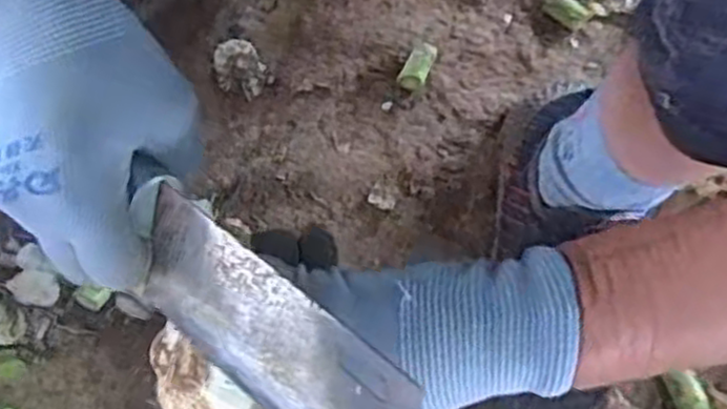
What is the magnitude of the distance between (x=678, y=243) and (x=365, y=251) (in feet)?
0.858

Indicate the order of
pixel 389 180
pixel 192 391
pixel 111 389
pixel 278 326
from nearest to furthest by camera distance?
pixel 278 326 → pixel 192 391 → pixel 111 389 → pixel 389 180

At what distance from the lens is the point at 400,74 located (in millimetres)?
552

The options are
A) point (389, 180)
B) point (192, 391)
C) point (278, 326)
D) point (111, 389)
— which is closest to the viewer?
point (278, 326)

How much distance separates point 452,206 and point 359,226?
0.065m

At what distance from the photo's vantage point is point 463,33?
0.581m

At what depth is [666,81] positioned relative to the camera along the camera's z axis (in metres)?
0.319

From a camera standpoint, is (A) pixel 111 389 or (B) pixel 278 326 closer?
(B) pixel 278 326

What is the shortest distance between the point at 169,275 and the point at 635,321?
153mm

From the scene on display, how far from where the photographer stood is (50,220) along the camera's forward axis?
248 mm

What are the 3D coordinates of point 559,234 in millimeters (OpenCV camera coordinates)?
(103, 20, 457)

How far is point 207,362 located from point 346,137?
0.972ft

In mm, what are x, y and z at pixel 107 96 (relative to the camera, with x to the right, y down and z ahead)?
(-91, -39, 257)

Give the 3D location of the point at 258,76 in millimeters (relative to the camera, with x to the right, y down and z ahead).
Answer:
(-76, -88, 528)

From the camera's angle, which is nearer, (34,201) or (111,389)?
(34,201)

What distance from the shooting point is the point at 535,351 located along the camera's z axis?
0.255m

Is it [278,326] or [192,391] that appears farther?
[192,391]

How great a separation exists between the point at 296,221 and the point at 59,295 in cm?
16.8

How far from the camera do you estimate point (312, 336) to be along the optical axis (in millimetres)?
225

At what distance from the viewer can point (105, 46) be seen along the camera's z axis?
26.3 cm

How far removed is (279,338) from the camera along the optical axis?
233 millimetres

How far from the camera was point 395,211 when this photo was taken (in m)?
0.528
